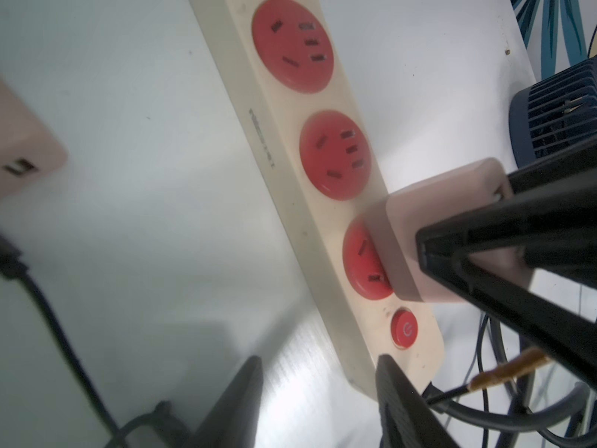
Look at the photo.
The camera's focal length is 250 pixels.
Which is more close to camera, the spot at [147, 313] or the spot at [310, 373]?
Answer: spot at [147, 313]
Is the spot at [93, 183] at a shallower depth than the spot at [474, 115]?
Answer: yes
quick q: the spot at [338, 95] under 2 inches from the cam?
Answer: no
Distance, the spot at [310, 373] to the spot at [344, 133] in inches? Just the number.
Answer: 4.2
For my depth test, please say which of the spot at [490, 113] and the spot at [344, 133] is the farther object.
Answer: spot at [490, 113]
